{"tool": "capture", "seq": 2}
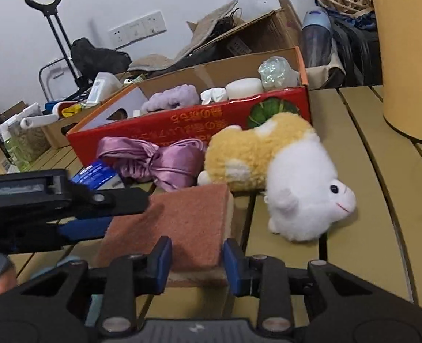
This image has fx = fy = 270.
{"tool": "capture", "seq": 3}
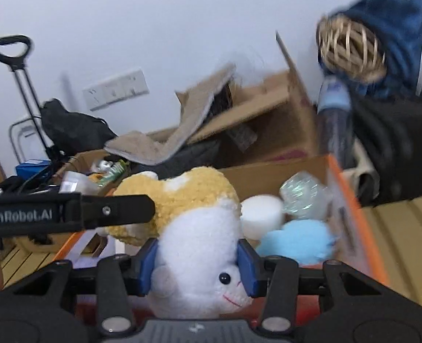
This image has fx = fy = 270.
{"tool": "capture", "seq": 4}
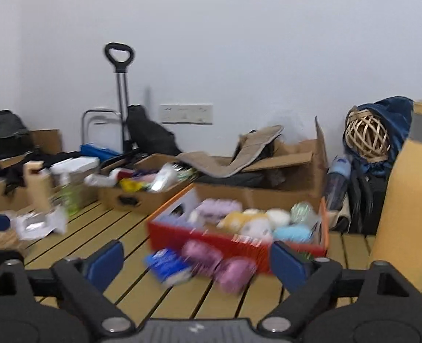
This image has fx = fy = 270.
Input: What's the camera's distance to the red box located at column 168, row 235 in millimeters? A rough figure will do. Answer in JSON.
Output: {"result_mm": 481}
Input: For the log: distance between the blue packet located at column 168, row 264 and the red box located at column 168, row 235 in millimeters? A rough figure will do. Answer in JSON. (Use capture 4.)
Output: {"result_mm": 63}
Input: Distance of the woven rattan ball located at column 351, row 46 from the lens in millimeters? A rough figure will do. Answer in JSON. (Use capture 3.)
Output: {"result_mm": 587}
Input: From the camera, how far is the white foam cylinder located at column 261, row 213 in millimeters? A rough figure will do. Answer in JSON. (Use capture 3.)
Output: {"result_mm": 328}
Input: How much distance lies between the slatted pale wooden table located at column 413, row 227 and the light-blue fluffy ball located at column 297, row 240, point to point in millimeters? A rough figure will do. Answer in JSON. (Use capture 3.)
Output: {"result_mm": 164}
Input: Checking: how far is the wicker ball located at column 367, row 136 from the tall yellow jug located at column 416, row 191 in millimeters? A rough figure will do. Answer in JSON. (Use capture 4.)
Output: {"result_mm": 619}
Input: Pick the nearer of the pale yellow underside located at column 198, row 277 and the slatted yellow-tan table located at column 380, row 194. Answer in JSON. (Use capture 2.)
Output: {"result": "pale yellow underside"}
